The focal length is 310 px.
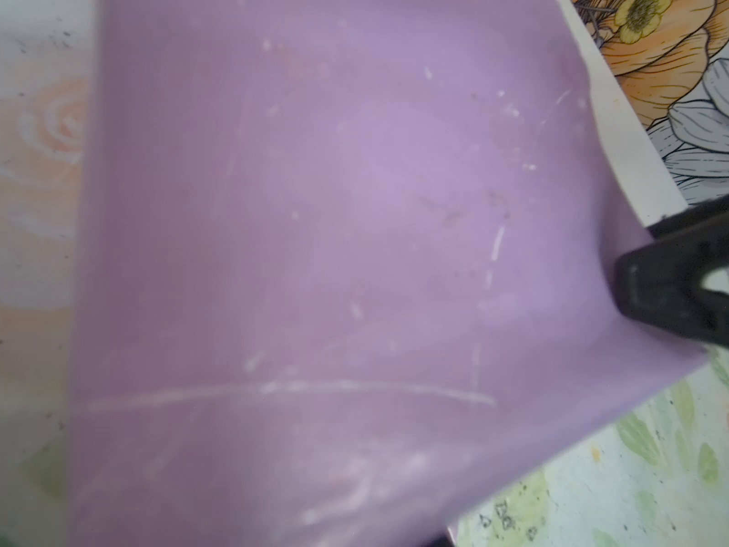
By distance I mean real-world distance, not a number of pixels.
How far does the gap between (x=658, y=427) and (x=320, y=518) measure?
0.257 m

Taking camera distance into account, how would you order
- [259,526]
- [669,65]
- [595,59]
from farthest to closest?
1. [669,65]
2. [595,59]
3. [259,526]

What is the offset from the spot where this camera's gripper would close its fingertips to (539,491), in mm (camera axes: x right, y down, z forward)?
(89, 49, 60)

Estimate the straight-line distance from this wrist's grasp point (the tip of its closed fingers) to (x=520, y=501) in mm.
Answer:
105

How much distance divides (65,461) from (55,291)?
4.4 cm

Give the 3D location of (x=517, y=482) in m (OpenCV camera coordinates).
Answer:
(0.070, 0.090, 0.150)

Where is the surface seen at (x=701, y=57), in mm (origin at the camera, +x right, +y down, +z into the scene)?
(430, -259, 412)

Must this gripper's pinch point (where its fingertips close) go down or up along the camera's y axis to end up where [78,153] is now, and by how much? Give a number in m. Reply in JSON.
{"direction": "up", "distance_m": 0.086}

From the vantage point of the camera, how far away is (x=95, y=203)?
0.312 ft

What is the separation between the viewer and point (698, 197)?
45.1 centimetres

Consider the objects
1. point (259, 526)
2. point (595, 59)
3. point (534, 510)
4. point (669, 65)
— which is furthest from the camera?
point (669, 65)

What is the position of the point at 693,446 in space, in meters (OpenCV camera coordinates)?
(0.234, 0.114, 0.238)

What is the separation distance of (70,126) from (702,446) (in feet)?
1.346

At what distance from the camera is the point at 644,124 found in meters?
0.469

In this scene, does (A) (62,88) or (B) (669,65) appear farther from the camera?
(B) (669,65)

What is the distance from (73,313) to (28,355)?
13 mm

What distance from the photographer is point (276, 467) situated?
77 mm

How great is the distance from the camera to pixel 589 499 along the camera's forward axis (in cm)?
17.0

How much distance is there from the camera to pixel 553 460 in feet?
0.542

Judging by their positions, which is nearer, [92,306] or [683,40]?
[92,306]

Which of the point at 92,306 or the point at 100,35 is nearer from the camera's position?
the point at 92,306

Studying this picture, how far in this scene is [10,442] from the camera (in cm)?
7.4

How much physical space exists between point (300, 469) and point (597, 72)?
0.521 m

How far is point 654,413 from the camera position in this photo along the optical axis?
0.226 metres

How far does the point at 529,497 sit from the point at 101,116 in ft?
0.760

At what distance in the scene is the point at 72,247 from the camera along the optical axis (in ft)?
0.296

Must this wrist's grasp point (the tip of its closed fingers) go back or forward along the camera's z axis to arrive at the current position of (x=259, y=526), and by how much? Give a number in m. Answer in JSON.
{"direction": "back", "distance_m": 0.021}
